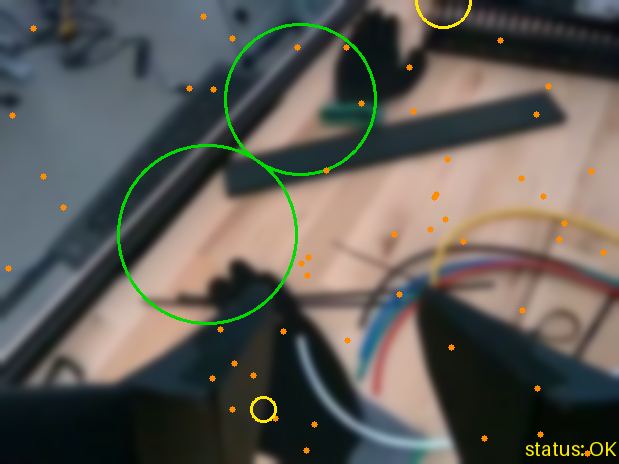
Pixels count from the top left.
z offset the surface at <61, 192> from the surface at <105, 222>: 87 cm.
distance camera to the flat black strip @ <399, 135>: 49 cm.
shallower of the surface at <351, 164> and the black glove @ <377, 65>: The surface at <351, 164>.
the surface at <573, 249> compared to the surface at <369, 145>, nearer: The surface at <573, 249>.
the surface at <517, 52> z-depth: 52 cm.
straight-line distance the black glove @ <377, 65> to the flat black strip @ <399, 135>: 12 cm.
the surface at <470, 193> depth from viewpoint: 44 cm.
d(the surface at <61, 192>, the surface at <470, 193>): 171 cm.
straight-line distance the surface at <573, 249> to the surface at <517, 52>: 28 cm.
